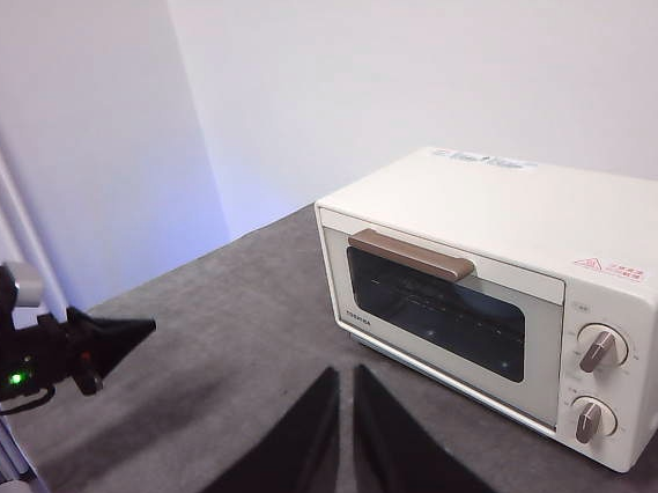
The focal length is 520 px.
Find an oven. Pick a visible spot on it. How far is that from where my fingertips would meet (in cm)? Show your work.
Where the fingertips would meet: at (347, 381), depth ≈ 12.3 cm
Oven: at (507, 292), depth ≈ 44.7 cm
Forward = object depth − fingertip depth = 44.7 − 12.3 = 32.4 cm
Right of the fingertips ≈ 13.9 cm
Down from the fingertips ≈ 0.1 cm
Distance = √(forward² + right² + down²) = √(32.4² + 13.9² + 0.1²) = 35.3 cm
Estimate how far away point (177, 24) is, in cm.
128.4
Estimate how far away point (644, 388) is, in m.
0.392
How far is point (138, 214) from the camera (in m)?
1.457
